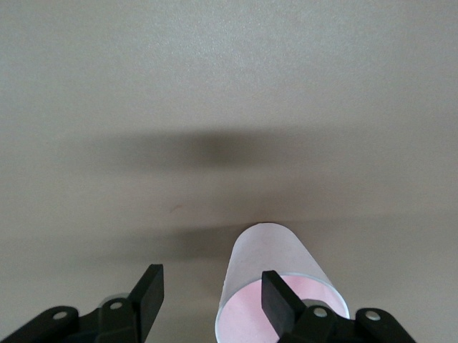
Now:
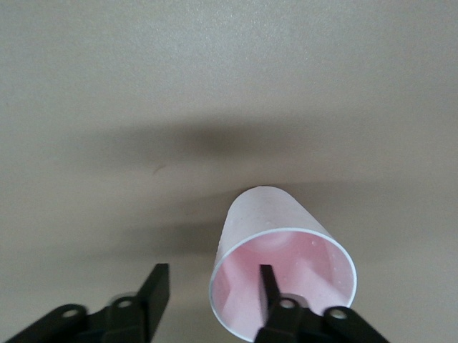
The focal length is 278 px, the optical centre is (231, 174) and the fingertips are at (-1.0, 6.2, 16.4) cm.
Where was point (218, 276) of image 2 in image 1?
[224, 314]
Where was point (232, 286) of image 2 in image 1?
[238, 323]
